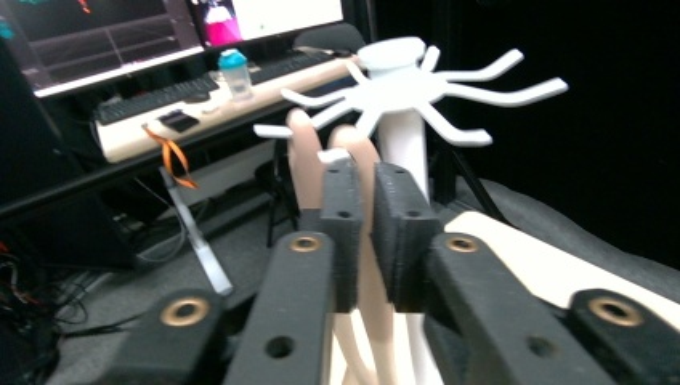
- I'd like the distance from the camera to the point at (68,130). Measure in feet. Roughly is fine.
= 4
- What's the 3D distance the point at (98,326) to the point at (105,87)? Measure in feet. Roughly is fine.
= 3
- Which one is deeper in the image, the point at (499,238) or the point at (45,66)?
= point at (45,66)
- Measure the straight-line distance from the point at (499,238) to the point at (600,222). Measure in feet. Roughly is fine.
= 3
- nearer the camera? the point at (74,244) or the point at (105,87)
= point at (105,87)
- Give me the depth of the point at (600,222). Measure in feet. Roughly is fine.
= 4
